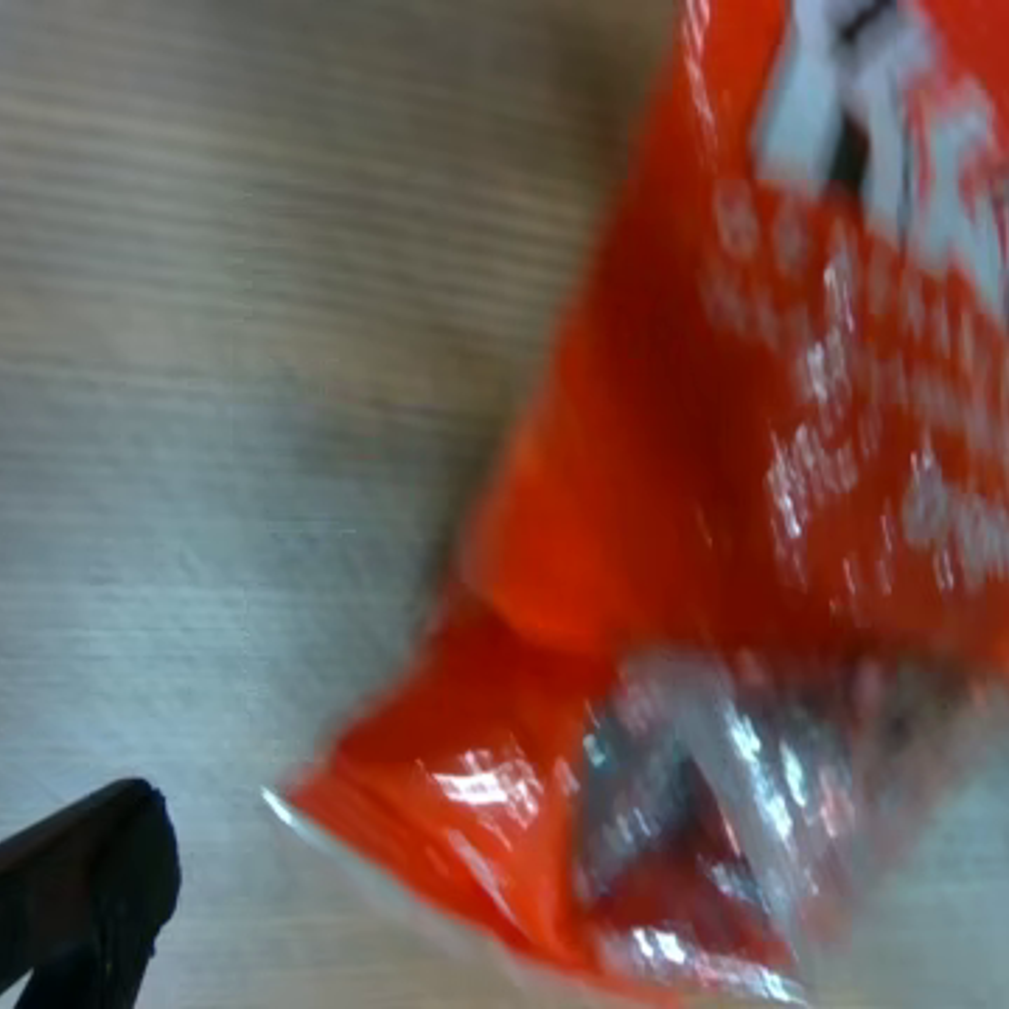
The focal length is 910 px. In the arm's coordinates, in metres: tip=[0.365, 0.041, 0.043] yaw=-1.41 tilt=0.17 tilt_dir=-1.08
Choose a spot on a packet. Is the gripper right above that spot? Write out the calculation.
Packet: pixel (836, 480)
Going straight down, the gripper lands at: (605, 758)
Gap right in the image ≈ 0.024 m
Gap up in the image ≈ 0.034 m
Image right, in the arm's axes = (cos(yaw), sin(yaw)) = (cos(-1.41), sin(-1.41)) = (0.160, -0.987)
Image up, in the arm's axes = (-sin(yaw), cos(yaw)) = (0.987, 0.160)
Move = gap right * image right + gap up * image up = 0.024 * (0.160, -0.987) + 0.034 * (0.987, 0.160) = (0.037, -0.018) m
Goal = tip + move = (0.365, 0.041) + (0.037, -0.018) = (0.402, 0.023) m
Distance to move = sqrt(0.037^2 + (-0.018)^2) = 0.041 m
Lined up (within 0.02 m)? 0.041 >= 0.02, so no
